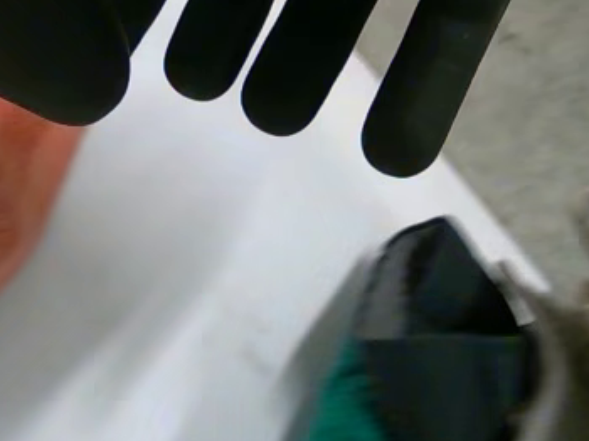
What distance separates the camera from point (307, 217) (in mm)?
379

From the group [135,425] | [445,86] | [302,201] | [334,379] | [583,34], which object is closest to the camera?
[445,86]

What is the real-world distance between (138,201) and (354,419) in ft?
0.40

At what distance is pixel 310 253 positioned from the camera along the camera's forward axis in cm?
36.2

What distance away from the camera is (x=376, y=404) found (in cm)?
24.2

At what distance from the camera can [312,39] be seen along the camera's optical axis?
0.426 feet

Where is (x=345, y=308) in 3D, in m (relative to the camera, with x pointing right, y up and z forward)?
(0.025, -0.045, 0.357)

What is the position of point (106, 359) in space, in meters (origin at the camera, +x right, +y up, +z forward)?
(-0.066, -0.048, 0.230)

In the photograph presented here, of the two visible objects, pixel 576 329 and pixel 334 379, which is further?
pixel 334 379

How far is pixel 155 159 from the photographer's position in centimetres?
30.7

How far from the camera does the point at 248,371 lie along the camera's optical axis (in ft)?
0.92

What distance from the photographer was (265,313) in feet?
1.01

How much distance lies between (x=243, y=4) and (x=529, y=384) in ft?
0.55

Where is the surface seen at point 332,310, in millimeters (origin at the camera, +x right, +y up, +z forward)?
(18, -45, 348)

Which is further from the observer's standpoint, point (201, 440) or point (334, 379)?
point (334, 379)

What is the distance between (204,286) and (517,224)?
0.42 metres

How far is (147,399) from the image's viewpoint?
23.5 centimetres

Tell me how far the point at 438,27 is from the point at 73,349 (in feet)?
0.53

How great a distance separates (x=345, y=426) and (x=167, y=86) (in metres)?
0.20

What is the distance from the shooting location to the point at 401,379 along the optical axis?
0.23 m

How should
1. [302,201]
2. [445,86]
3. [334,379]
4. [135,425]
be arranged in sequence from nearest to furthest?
1. [445,86]
2. [135,425]
3. [334,379]
4. [302,201]

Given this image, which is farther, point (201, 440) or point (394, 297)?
point (394, 297)

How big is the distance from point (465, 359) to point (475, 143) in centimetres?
41.6
